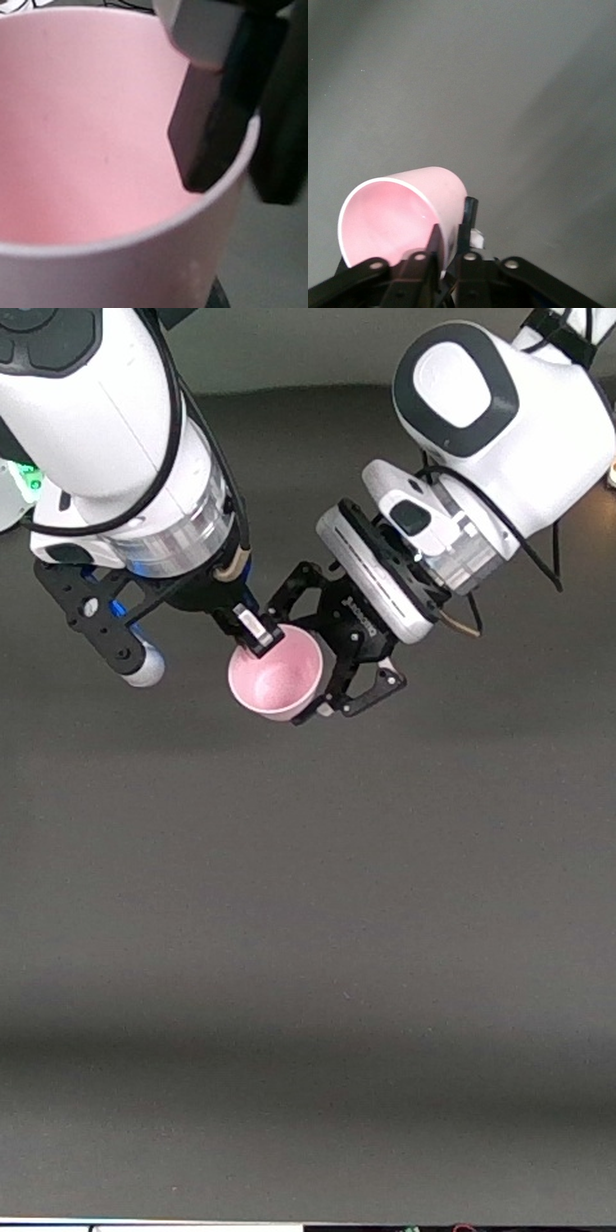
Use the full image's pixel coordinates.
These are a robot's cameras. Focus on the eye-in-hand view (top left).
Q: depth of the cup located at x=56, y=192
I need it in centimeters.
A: 15.9 cm.
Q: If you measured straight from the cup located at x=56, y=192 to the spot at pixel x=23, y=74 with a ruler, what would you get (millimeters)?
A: 39 mm.
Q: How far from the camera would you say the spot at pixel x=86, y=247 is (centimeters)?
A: 7.8 cm.
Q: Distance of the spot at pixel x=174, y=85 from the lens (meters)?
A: 0.132 m.
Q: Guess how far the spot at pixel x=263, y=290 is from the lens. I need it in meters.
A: 0.616 m.
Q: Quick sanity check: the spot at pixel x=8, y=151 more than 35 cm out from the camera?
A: No.
